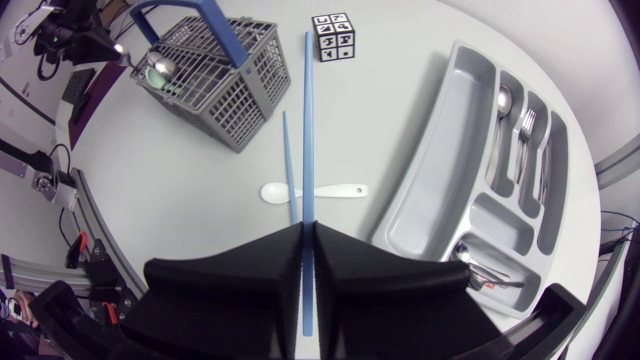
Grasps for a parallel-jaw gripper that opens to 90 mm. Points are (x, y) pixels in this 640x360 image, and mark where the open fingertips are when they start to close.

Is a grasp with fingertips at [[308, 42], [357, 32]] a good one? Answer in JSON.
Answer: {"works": true}

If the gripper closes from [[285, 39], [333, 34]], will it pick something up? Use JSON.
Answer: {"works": false, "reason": "finger_hits_object"}

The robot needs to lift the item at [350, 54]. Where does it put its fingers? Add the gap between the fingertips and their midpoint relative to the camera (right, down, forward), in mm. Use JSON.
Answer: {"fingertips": [[308, 39], [358, 35]], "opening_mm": 86, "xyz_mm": [38, -221, 337]}

